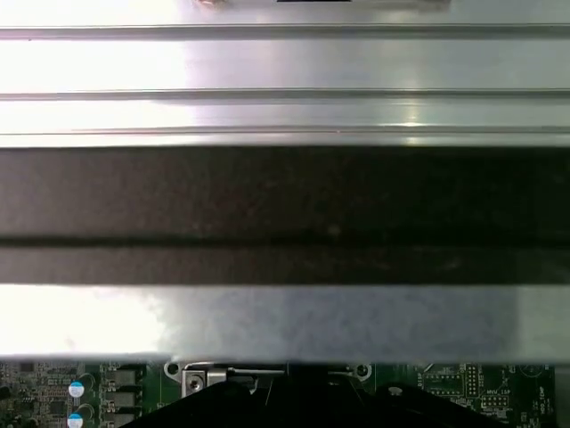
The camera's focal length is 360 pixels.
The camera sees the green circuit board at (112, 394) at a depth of 17.4 centimetres.
